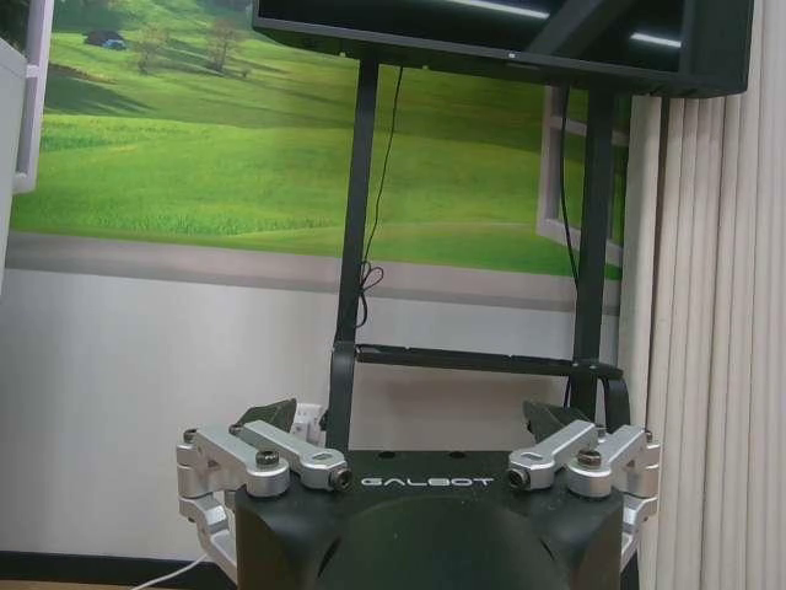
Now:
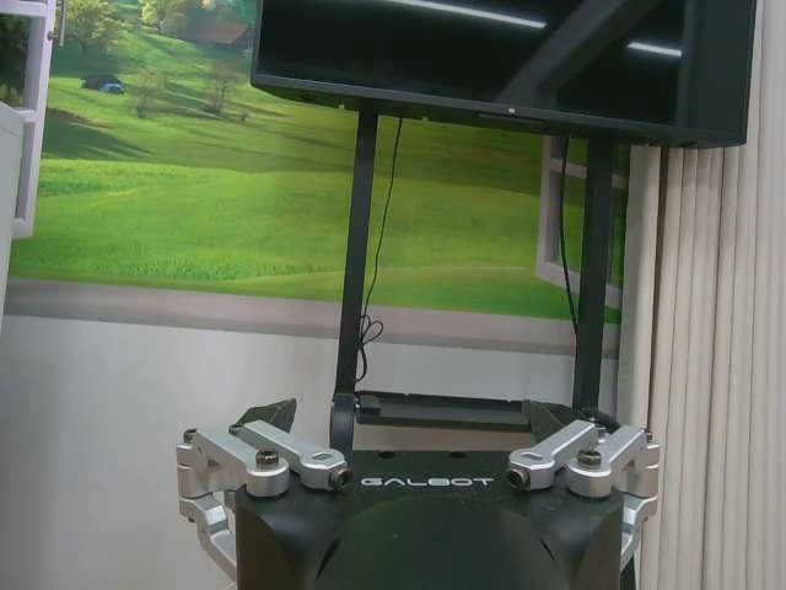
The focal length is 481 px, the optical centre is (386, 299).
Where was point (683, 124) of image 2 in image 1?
[686, 70]
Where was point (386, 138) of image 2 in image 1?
[386, 93]
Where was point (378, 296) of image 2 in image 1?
[379, 251]
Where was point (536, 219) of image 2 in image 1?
[536, 176]
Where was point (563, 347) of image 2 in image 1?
[563, 303]
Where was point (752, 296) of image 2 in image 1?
[753, 248]
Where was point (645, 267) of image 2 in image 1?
[646, 219]
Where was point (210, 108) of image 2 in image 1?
[212, 65]
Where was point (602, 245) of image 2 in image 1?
[602, 197]
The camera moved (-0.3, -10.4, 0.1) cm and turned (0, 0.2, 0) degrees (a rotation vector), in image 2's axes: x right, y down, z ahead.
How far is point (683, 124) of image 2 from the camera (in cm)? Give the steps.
Match in image 1: (686, 70)
Lens distortion: small
Corrected for the turn = (686, 70) rotated by (0, -0.2, 0) degrees = (684, 70)
Disparity in y = 70 − 124 = -54 px
Pixels from centre = 70 − 299 = -229 px
Depth = (focal length × move down − pixels from centre × move ahead) / disparity = (481 × (-10.4) − (-229) × 0.1) / (-54) = (-5002.4 − (-22.9)) / (-54) = -4979.5 / (-54) = 92.2 cm
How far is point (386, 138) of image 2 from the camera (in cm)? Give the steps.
Match in image 1: (386, 93)
Lens distortion: small
Corrected for the turn = (386, 93) rotated by (0, -0.2, 0) degrees = (384, 93)
Disparity in y = 93 − 138 = -45 px
Pixels from centre = 93 − 299 = -206 px
Depth = (focal length × move down − pixels from centre × move ahead) / disparity = (481 × (-10.4) − (-206) × 0.1) / (-45) = (-5002.4 − (-20.6)) / (-45) = -4981.8 / (-45) = 110.7 cm
